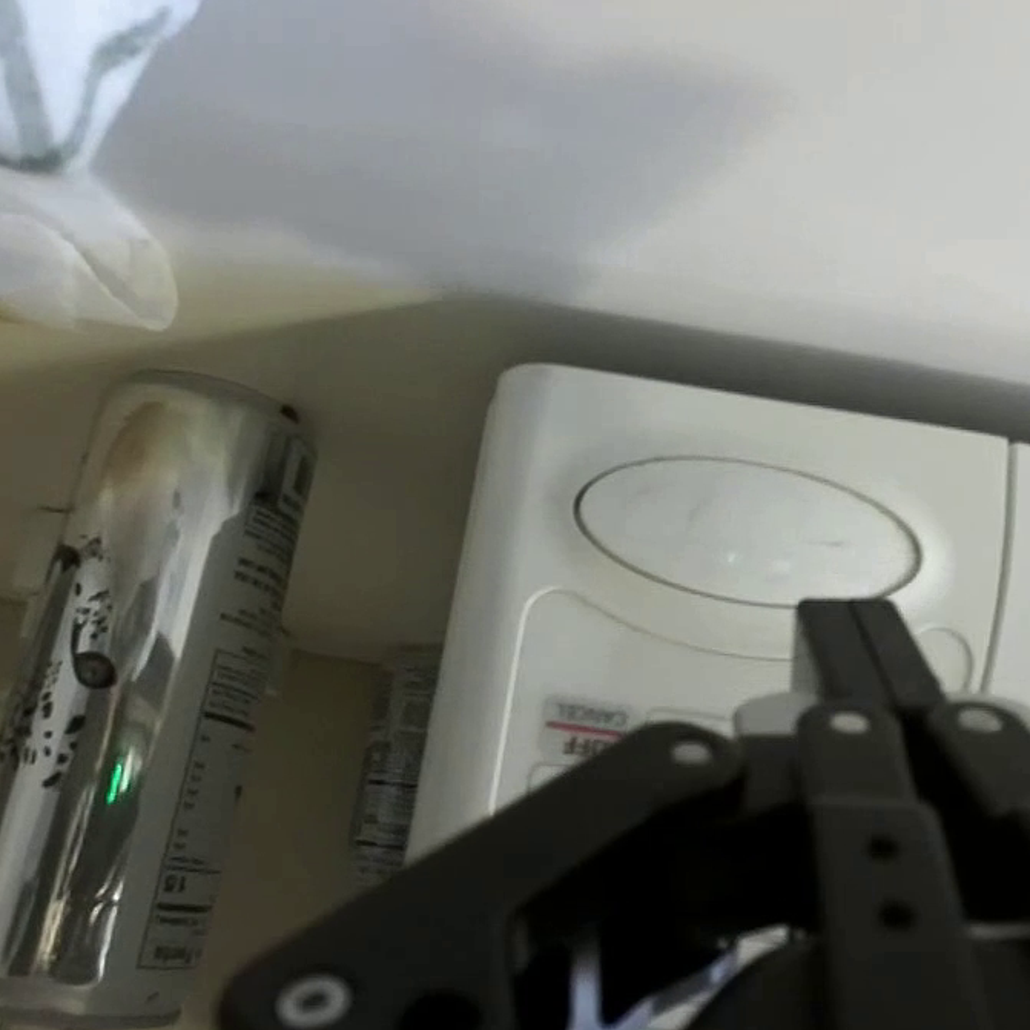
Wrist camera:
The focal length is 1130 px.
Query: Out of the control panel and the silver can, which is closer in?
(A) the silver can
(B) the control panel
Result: B
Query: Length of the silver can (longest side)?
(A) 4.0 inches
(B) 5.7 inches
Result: B
